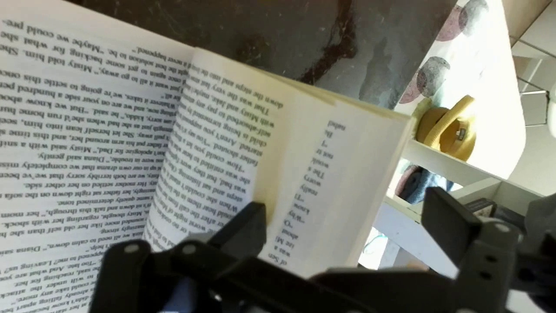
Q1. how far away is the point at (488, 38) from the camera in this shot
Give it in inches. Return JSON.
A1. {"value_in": 41.0}

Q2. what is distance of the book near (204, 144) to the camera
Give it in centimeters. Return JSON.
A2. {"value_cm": 15.8}

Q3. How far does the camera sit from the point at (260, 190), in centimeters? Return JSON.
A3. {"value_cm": 15.6}

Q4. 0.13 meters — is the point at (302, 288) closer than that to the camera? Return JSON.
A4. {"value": true}

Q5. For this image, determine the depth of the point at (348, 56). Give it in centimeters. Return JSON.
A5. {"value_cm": 26.3}

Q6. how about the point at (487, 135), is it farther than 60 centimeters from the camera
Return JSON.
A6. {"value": true}

